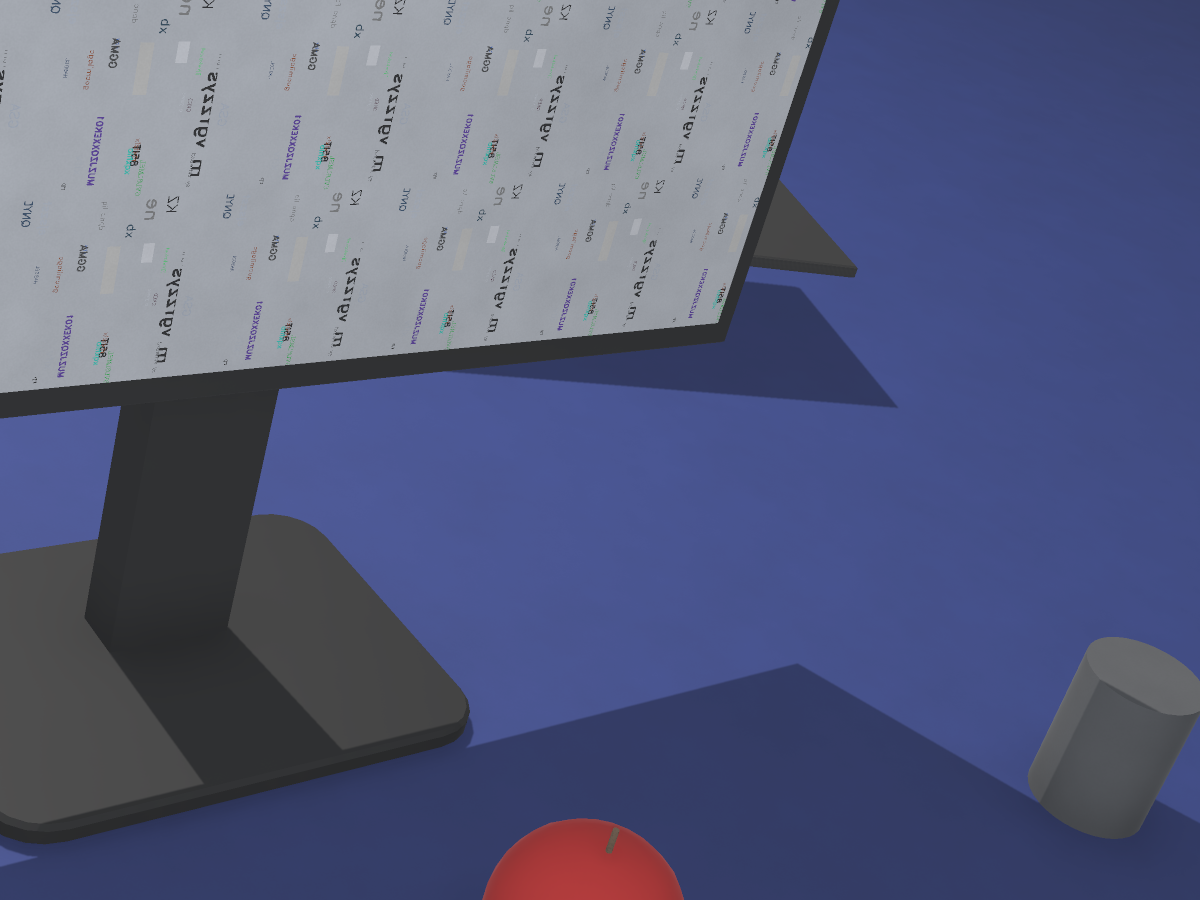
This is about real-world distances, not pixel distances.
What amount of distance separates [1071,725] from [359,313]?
38.2 centimetres

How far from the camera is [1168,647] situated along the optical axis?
1083 mm

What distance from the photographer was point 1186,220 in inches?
69.33

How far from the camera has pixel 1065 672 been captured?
40.56 inches

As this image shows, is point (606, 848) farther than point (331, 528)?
No

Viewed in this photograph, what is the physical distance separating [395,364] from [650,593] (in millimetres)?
234

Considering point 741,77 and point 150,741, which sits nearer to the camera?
point 150,741

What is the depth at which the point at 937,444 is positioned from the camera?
1225mm

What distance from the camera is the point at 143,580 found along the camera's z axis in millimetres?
806

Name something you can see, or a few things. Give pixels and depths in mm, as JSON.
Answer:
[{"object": "cylinder", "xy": [1115, 737], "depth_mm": 887}]

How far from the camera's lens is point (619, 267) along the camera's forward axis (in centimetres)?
86.0

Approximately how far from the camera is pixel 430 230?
2.565 feet

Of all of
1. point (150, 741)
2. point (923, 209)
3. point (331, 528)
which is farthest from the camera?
point (923, 209)

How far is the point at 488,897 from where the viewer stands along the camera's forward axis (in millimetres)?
706

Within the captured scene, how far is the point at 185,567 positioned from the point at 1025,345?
0.77m

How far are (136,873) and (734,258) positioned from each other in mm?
382

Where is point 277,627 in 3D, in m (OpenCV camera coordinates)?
(-0.142, 0.078, 0.863)

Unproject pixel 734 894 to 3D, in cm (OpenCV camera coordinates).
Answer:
(5.5, 18.3, 80.7)
